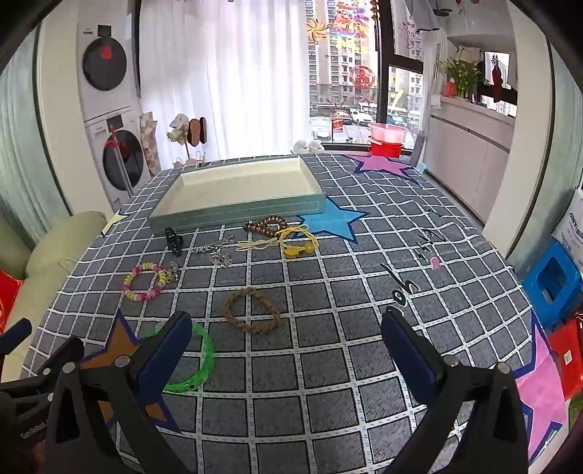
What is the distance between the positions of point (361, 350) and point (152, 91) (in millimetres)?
2457

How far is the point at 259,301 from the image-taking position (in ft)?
0.747

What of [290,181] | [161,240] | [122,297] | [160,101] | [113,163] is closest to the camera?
[122,297]

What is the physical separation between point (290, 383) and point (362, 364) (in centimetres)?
6.3

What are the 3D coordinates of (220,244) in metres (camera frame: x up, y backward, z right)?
(0.006, -0.303, -0.090)

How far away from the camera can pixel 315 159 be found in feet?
1.832

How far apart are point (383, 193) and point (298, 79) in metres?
1.678

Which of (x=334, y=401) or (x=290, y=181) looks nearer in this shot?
(x=334, y=401)

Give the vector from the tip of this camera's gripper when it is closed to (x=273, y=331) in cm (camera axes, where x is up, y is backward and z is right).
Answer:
(-4.1, -7.1, -1.2)

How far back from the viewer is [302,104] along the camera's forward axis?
1619mm

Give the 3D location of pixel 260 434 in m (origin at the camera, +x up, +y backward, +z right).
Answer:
(-0.140, -0.127, -0.019)

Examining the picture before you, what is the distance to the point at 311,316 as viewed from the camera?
0.211 metres

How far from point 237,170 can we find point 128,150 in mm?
1568

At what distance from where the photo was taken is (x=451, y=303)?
0.660ft

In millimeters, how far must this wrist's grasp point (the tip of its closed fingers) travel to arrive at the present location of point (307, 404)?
88

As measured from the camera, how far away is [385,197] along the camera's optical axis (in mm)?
388

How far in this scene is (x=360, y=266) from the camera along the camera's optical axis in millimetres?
259

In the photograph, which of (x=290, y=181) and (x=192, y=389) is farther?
(x=290, y=181)

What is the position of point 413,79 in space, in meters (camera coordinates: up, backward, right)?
(1.685, -1.467, 1.271)

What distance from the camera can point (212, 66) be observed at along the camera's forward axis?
1362mm

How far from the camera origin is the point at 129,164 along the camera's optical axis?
1.398 meters

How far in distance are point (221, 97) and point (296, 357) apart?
2039mm

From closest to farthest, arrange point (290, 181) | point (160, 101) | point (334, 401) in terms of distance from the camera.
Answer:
point (334, 401) < point (290, 181) < point (160, 101)

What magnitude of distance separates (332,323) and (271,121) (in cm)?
192.1

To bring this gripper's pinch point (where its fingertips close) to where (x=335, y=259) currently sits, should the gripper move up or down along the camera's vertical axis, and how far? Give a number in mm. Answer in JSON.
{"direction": "up", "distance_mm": 24}

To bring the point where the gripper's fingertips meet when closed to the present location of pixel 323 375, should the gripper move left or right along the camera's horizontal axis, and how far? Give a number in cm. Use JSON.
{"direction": "right", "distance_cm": 3.1}

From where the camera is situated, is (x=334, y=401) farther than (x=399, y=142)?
No
